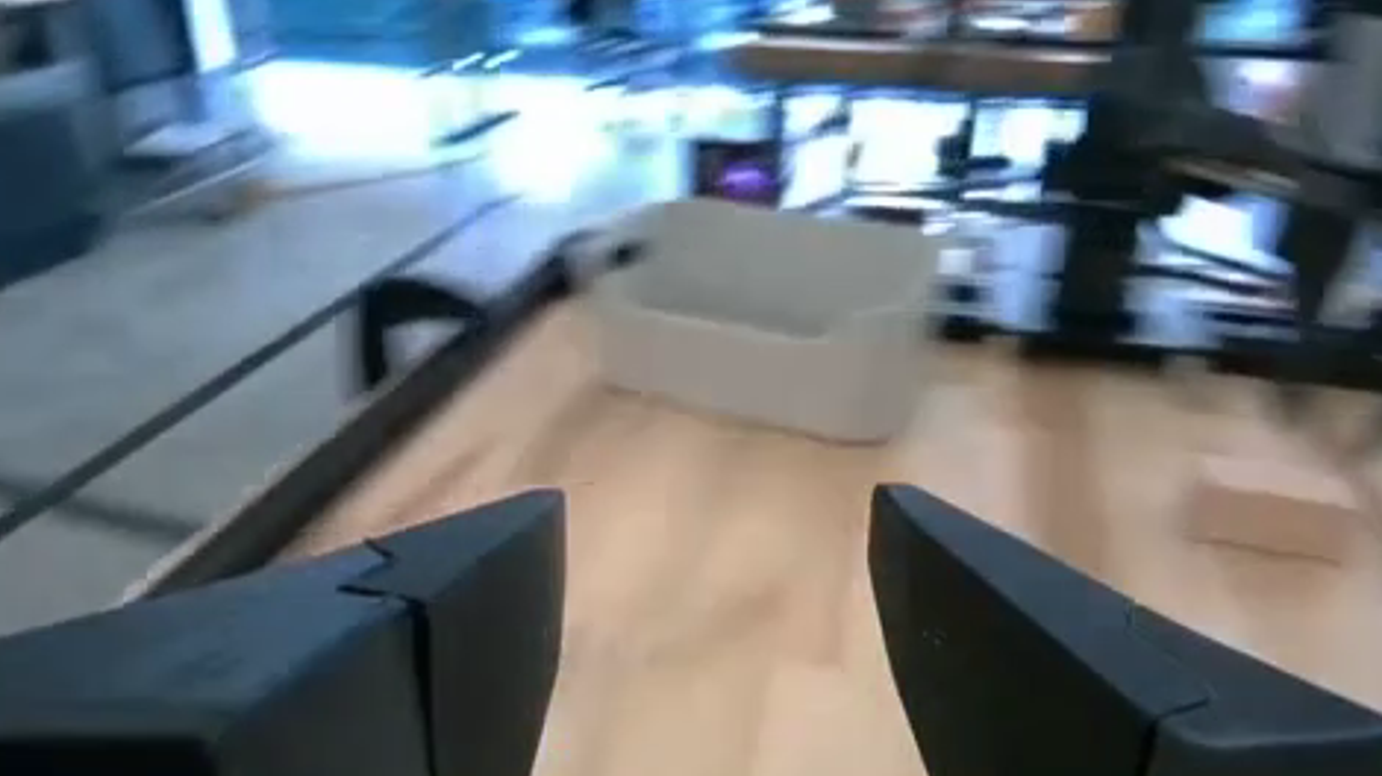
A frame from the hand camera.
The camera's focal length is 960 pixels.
[request] Teleop here, how wide is the pale wood block at (1274,507) so I can set the jaws?
[reply] 41 millimetres
[request] Along the viewing direction, how far away is the pale wood block at (1274,507)?
[reply] 416 millimetres
